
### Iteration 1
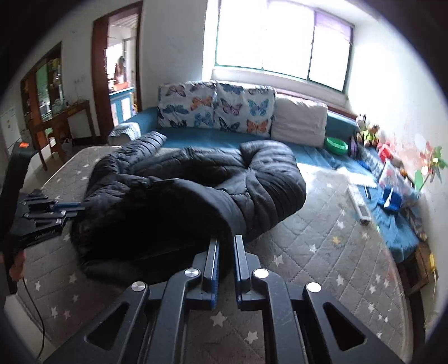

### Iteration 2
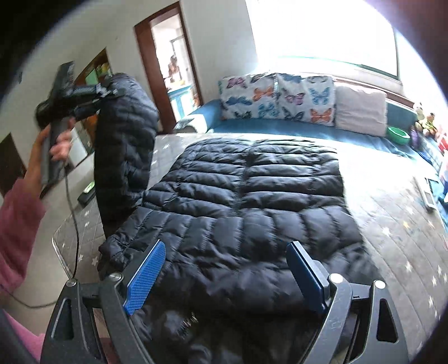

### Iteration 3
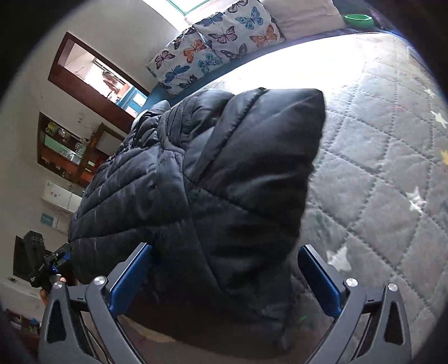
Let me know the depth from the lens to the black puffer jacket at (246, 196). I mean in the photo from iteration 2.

0.31 m

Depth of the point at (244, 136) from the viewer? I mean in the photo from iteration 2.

0.57 m

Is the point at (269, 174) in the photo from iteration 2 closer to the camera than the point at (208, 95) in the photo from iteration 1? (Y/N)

Y

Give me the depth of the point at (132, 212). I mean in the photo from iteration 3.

0.11 m

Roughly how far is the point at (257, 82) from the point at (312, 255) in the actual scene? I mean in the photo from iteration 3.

0.25 m

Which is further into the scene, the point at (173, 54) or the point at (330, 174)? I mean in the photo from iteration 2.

the point at (173, 54)

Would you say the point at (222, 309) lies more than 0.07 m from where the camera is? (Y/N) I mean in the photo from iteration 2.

Y

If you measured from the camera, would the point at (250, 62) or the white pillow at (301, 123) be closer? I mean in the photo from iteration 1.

the white pillow at (301, 123)

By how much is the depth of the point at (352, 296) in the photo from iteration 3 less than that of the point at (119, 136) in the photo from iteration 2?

0.21 m

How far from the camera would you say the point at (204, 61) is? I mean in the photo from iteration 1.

1.43 m

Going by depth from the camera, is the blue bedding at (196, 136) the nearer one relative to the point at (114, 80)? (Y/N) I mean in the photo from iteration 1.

Y

